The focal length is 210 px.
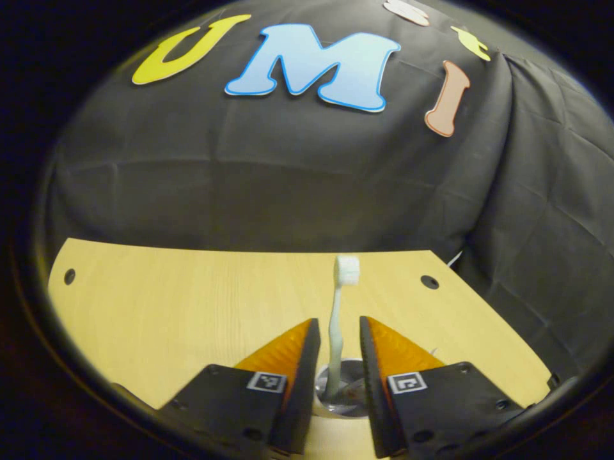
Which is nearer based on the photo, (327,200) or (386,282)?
(386,282)

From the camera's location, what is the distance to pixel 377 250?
719 mm

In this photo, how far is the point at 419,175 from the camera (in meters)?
0.591

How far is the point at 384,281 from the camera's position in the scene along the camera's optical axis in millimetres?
460

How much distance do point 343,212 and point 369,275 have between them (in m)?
0.241

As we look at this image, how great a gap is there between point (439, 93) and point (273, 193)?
696mm

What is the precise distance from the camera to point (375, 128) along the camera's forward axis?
0.494 meters

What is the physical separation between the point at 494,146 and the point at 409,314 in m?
0.877

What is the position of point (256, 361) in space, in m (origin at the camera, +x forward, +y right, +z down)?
(0.083, -0.030, 0.077)

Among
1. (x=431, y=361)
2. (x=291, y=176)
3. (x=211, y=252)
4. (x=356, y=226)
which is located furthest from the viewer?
(x=356, y=226)

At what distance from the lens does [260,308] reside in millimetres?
323

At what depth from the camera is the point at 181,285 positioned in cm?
31.8

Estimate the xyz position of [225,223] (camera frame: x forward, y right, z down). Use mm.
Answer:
(545, -234, -22)

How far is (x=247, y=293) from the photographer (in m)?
0.349

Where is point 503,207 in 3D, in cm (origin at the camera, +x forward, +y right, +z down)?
(53.0, 79.4, -11.1)

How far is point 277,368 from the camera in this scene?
7.8cm

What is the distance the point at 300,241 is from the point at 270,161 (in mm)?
287

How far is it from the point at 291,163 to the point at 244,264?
310 mm

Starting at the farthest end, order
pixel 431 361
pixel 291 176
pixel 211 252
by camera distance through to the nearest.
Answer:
pixel 291 176, pixel 211 252, pixel 431 361

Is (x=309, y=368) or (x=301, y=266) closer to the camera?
(x=309, y=368)

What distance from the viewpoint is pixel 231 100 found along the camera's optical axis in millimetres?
397

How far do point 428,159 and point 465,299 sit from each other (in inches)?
21.17

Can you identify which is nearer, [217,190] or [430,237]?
[217,190]
